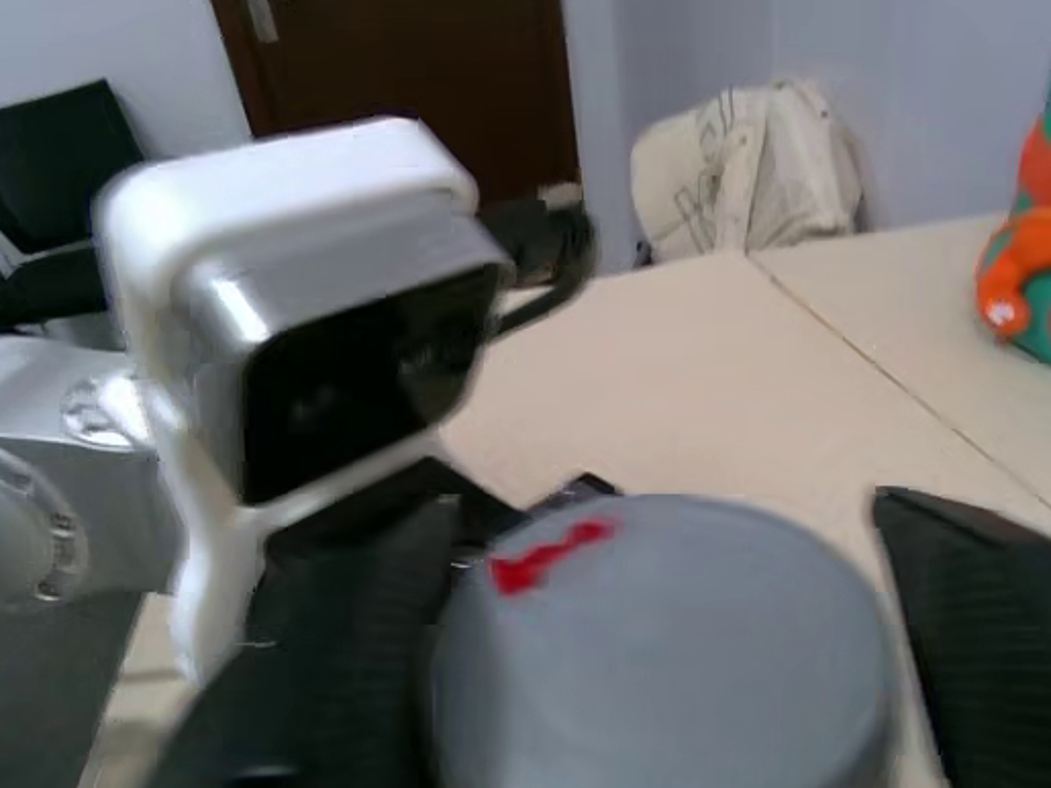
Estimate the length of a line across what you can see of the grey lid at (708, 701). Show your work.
Physical size ≈ 4.3 cm
Edges: (433, 701), (892, 701)
Apparent size = 892 − 433 = 459 px
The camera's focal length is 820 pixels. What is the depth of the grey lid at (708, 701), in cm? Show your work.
Distance = focal length × physical size ÷ apparent size = 820 × 4.3 ÷ 459 = 7.7 cm
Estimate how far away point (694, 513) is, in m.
0.09
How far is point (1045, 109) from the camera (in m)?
0.51
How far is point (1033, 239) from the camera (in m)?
0.48
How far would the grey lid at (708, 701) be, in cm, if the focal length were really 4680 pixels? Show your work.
Distance = focal length × physical size ÷ apparent size = 4680 × 4.3 ÷ 459 = 43.8 cm
